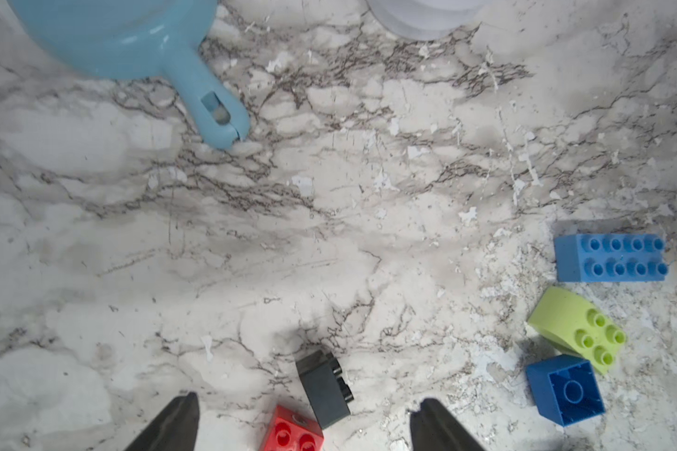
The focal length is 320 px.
Compared with the right side of the image, does the left side show more or less of the blue brick @ x=596, y=257? Less.
Shifting the gripper to the camera's left: is that moving closer to the small green brick @ x=568, y=320? No.
